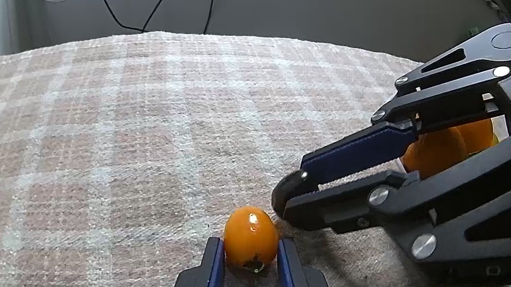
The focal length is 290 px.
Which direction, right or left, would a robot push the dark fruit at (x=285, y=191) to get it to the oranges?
right

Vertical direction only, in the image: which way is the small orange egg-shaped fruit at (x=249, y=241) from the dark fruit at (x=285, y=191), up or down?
down

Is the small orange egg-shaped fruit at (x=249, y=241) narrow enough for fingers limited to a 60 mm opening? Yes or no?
Yes.

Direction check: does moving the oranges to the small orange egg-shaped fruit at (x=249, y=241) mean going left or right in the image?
left

